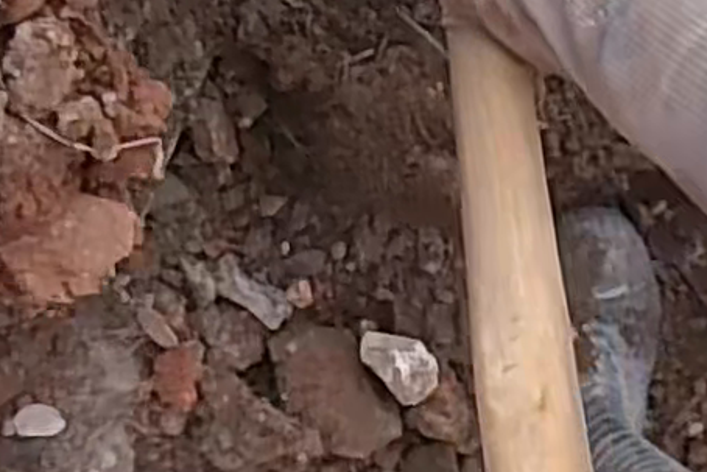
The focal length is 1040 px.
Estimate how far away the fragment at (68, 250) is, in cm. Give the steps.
Edge pixels: (18, 289), (133, 211)
True size ≈ 7.3 cm
Apparent size = √((133 − 18)² + (289 − 211)²) = 139 px
Depth = focal length × true size ÷ apparent size = 1040 × 7.3 ÷ 139 = 54.6 cm
